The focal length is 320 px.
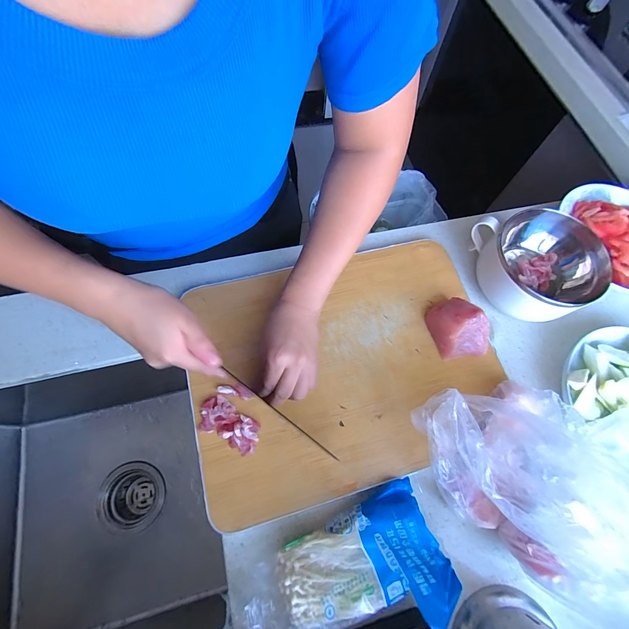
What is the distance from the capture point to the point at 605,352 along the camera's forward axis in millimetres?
416

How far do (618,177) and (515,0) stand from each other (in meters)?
0.627

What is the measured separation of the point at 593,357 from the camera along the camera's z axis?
0.421 metres

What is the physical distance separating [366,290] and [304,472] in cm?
24.5

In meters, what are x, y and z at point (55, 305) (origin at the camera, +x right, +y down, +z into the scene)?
(-0.344, -0.012, 0.424)

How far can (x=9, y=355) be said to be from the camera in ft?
1.324

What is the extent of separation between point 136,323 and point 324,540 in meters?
0.280

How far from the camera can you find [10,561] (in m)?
0.483

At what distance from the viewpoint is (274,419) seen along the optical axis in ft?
1.253

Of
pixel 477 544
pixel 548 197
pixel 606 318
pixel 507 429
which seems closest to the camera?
pixel 507 429

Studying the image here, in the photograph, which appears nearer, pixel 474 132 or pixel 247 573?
pixel 247 573

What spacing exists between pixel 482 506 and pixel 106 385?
0.635m

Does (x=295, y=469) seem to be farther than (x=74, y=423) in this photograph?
No

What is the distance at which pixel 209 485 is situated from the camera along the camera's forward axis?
35.0 cm

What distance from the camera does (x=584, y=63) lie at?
722 mm

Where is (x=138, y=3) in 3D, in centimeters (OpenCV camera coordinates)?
(-8.7, -15.3, 15.7)

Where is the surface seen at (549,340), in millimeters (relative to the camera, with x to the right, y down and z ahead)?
(337, 37, 458)

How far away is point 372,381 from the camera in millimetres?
403

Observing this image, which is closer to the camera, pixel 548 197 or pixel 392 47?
pixel 392 47

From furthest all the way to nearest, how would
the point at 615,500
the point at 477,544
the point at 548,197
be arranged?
the point at 548,197
the point at 477,544
the point at 615,500

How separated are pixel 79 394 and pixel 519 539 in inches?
28.28

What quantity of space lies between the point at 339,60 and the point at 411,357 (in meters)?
0.327

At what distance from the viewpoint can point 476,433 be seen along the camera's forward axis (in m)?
0.306
